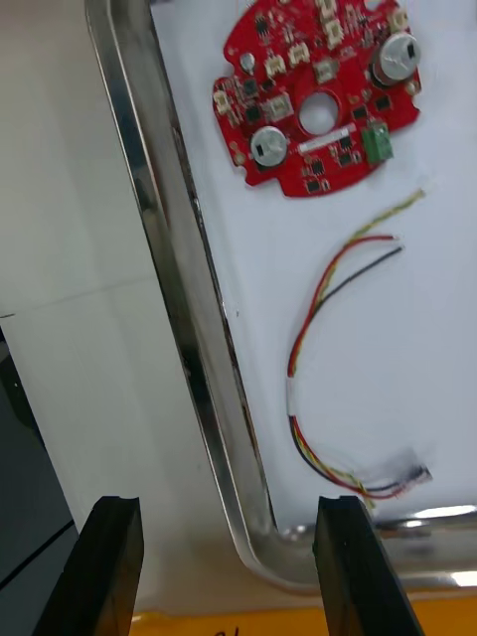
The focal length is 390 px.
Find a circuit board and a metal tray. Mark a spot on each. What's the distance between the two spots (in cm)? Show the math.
Circuit board: pixel (373, 76), depth ≈ 17.4 cm
Metal tray: pixel (128, 52), depth ≈ 17.3 cm
Offset across the image ≈ 11.0 cm
Depth offset = 17.4 - 17.3 = 0.1 cm
Total distance = √(offset across the image² + depth offset²) = √(11.0² + 0.1²) = 11.0 cm
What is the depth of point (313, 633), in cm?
24.3
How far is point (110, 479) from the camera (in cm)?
26.4
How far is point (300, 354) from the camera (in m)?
0.22
